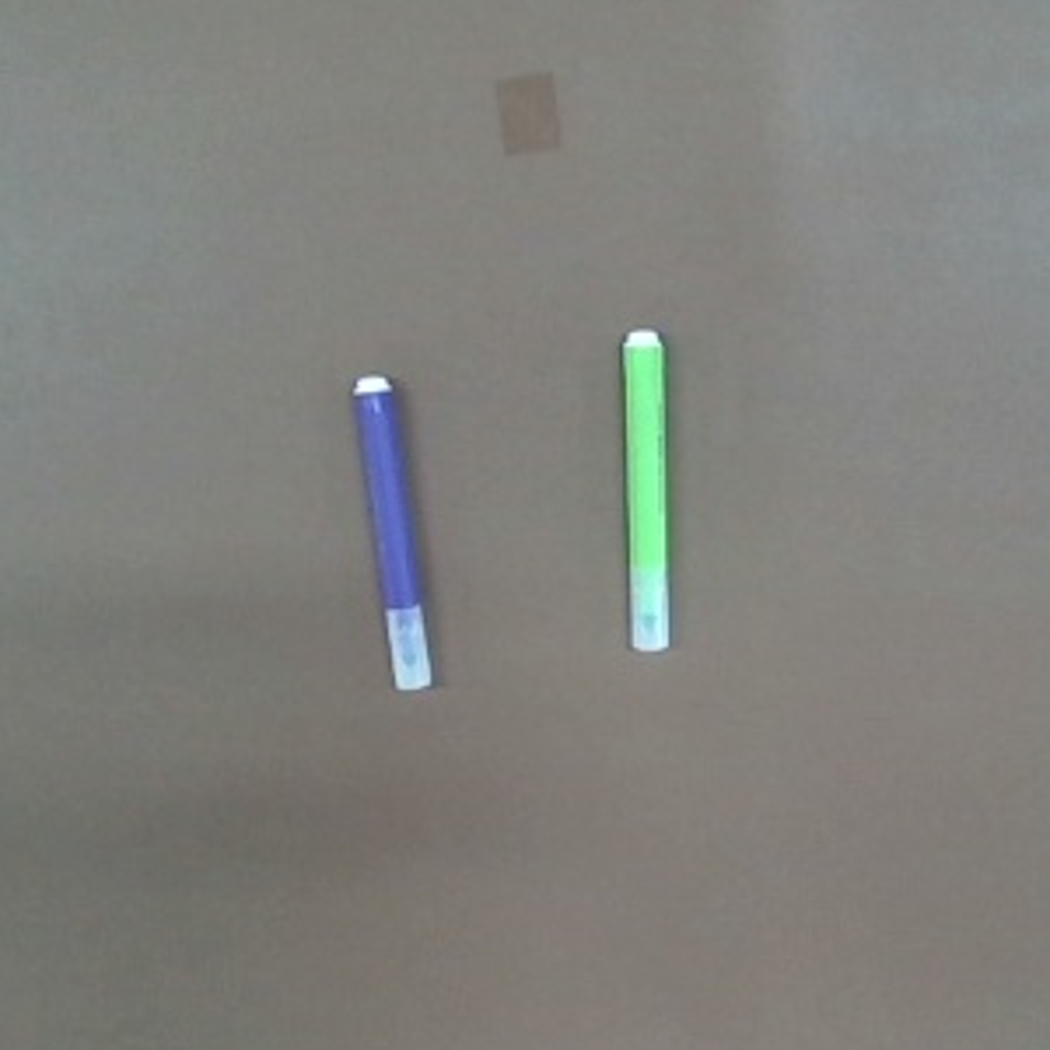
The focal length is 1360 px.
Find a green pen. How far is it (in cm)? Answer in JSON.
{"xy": [638, 355], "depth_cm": 55.3}
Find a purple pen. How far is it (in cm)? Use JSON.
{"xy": [376, 397], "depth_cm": 56.1}
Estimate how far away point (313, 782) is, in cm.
59.9
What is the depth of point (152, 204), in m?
0.554
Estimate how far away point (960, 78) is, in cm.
53.4
